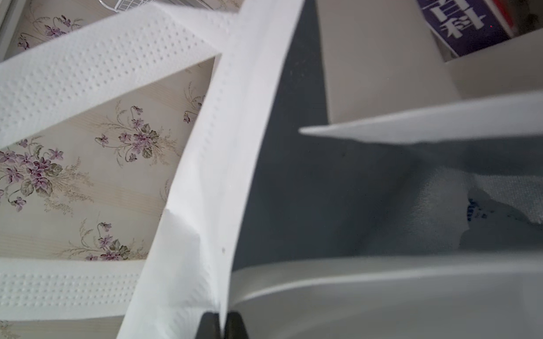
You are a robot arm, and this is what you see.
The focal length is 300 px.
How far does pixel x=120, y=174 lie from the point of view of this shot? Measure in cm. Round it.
55 centimeters.

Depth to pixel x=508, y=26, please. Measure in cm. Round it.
21 centimeters.

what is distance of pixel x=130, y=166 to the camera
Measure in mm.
564 millimeters.

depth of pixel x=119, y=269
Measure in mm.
118 millimeters.

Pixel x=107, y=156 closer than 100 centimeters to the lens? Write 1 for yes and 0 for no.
1

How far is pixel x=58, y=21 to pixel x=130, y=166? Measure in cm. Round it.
29 centimeters.

